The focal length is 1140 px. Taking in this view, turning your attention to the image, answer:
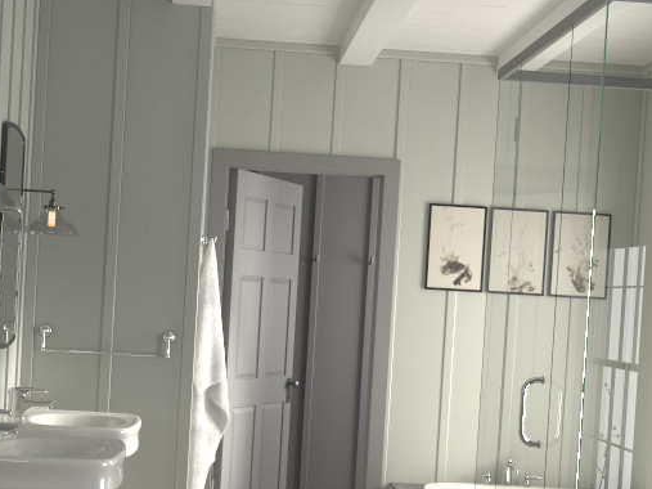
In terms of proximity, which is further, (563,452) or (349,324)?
(349,324)

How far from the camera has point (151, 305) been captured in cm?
500

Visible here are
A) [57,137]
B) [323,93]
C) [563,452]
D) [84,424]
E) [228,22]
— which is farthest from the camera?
[323,93]

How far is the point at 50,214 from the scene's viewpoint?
4.67 meters

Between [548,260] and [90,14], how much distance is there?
243 centimetres

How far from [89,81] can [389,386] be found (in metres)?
2.30

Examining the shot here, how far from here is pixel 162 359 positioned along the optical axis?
4988mm

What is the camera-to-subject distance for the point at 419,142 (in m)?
6.19

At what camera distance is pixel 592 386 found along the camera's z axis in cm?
328

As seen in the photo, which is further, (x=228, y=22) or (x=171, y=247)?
(x=228, y=22)

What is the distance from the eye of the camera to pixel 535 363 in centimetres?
376

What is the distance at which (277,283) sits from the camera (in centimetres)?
659

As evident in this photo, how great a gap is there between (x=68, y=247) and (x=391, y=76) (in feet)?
6.97

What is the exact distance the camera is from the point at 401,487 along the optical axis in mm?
5972

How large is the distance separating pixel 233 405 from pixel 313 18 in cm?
209

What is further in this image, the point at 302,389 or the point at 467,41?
the point at 302,389

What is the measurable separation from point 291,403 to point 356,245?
1117 millimetres

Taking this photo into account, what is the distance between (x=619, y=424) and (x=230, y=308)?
312 centimetres

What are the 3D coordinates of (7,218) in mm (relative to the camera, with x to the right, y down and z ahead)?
(-1226, -102, 4324)

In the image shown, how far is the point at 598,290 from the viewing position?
3290 mm

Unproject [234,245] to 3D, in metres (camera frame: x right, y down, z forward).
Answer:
(-0.49, 0.00, 6.11)

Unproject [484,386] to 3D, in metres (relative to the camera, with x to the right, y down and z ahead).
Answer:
(0.61, 0.55, 4.42)

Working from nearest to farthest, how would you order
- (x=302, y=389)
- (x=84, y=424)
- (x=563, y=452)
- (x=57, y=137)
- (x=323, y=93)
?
(x=563, y=452) → (x=84, y=424) → (x=57, y=137) → (x=323, y=93) → (x=302, y=389)
